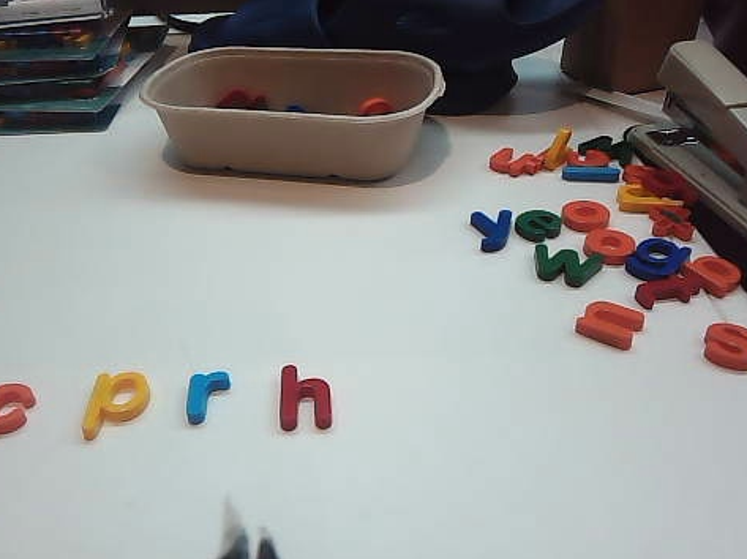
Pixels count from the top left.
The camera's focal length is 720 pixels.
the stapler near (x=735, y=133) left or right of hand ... right
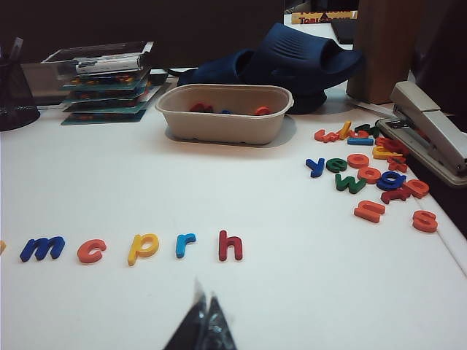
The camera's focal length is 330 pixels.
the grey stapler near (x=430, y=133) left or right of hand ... right
